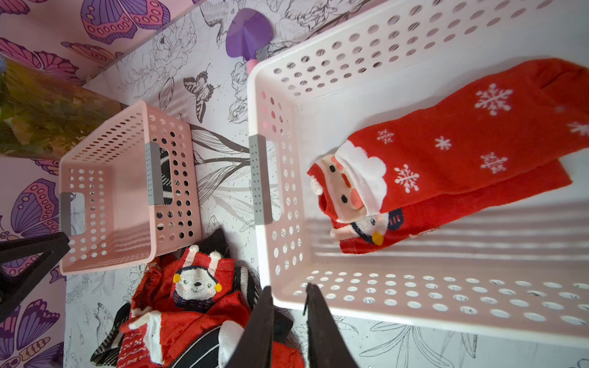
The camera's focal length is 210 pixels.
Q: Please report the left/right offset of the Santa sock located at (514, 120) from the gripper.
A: 16.5 centimetres right.
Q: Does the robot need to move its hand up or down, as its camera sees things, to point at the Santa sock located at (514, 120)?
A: Up.
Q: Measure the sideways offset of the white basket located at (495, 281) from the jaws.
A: 16.0 centimetres right.
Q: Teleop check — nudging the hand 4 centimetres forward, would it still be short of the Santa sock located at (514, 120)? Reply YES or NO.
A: YES.
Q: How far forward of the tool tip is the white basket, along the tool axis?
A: 5.0 centimetres.
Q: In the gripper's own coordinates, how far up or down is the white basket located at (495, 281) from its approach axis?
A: 5.0 centimetres down.
